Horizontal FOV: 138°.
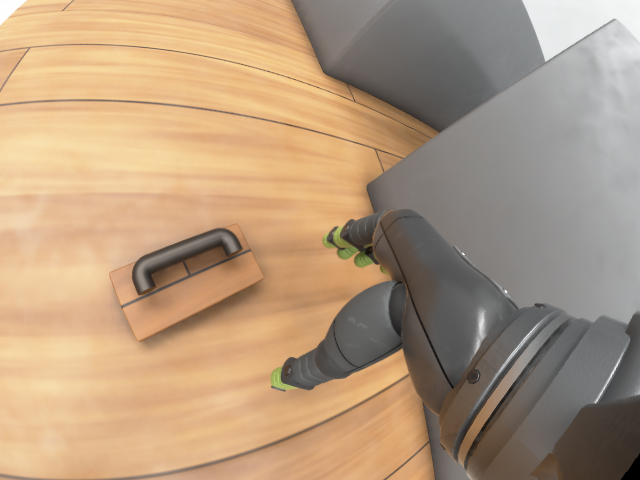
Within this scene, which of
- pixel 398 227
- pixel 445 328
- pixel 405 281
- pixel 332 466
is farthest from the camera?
pixel 332 466

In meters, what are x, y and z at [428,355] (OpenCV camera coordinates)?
(0.032, 0.034, 0.069)

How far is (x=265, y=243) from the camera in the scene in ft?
0.92

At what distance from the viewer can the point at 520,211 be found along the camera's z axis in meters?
0.23

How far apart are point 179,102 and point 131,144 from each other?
0.299 ft

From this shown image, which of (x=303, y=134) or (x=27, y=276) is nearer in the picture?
(x=27, y=276)

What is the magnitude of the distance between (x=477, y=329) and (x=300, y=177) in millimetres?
309

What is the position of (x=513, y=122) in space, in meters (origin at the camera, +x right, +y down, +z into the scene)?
(0.216, -0.131, 0.222)

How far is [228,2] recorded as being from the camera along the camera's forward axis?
423 millimetres

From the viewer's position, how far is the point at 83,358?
139mm

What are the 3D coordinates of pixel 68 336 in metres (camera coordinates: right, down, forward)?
(-0.204, 0.078, 0.137)

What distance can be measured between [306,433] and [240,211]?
0.805ft

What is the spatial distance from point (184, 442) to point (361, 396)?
202 mm

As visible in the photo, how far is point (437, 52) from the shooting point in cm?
45.8

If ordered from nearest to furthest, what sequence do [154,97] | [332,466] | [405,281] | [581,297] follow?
[405,281]
[581,297]
[332,466]
[154,97]

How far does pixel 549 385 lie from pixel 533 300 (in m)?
0.26

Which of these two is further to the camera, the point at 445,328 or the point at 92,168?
the point at 92,168

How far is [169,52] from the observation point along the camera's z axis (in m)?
0.29

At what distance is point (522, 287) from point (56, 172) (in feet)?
1.62

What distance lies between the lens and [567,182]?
0.18 m

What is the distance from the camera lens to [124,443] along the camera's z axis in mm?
129

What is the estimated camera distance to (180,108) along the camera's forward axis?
0.891 feet

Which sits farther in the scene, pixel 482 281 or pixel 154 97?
pixel 154 97
